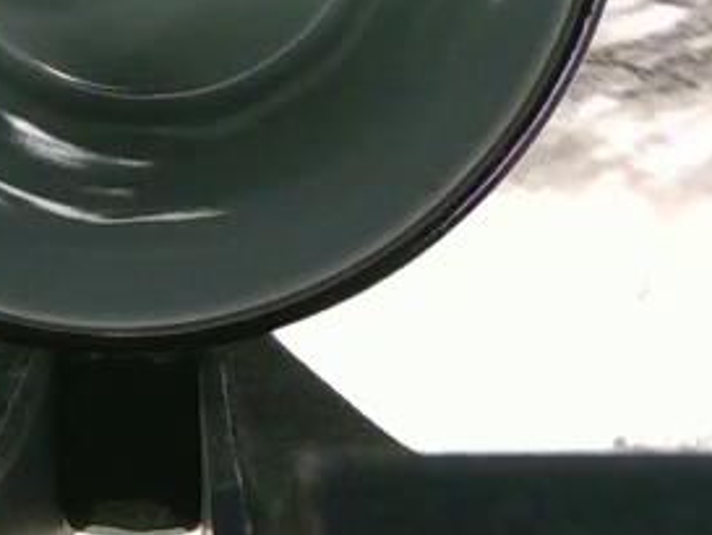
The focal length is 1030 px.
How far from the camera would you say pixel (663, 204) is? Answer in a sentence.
The camera is separated from pixel (663, 204) by 28.3 cm.
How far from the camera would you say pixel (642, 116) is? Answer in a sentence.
The camera is separated from pixel (642, 116) by 27.8 cm.
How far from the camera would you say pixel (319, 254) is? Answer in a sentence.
The camera is separated from pixel (319, 254) by 10.2 cm.
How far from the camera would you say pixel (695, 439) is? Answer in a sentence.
The camera is separated from pixel (695, 439) by 29.7 cm.
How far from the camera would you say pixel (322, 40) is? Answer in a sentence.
The camera is separated from pixel (322, 40) by 12.8 cm.
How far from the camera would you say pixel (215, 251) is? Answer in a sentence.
The camera is separated from pixel (215, 251) by 10.7 cm.
